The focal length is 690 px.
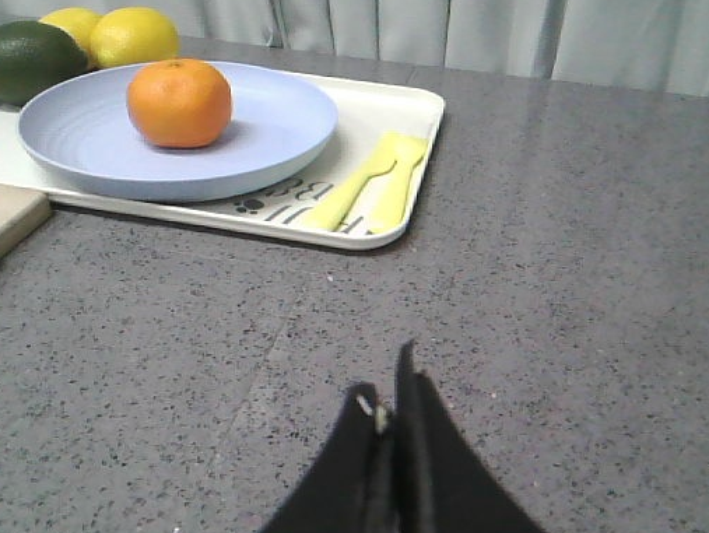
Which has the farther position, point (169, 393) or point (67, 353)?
point (67, 353)

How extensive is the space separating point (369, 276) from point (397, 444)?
1.012 ft

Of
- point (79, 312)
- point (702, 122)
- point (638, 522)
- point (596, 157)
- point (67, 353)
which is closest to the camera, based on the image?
point (638, 522)

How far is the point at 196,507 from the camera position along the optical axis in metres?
0.28

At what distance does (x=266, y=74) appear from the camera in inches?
23.47

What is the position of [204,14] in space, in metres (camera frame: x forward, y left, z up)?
(0.762, 0.165, 0.278)

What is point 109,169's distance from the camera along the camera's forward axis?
497 mm

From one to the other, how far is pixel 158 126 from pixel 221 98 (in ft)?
0.16

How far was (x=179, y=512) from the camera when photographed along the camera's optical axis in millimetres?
274

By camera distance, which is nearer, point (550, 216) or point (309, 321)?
point (309, 321)

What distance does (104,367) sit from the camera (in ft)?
1.10

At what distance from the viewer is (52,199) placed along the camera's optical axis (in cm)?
44.7

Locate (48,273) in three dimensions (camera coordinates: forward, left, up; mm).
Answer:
(395, 171, -4)

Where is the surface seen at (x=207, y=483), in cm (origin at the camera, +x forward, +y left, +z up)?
(28.4, 5.9, -8.7)

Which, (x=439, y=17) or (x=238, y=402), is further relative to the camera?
(x=439, y=17)

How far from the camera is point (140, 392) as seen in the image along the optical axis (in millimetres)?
323

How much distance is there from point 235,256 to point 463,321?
0.14 metres

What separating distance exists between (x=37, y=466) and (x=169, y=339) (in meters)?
0.09

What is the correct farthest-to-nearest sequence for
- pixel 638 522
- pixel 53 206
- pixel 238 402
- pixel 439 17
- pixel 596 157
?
pixel 439 17 → pixel 596 157 → pixel 53 206 → pixel 238 402 → pixel 638 522

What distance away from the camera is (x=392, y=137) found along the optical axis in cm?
54.7

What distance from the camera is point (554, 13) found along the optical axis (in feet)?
2.22

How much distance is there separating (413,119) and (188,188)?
237 millimetres

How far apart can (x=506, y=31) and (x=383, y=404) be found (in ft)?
2.19
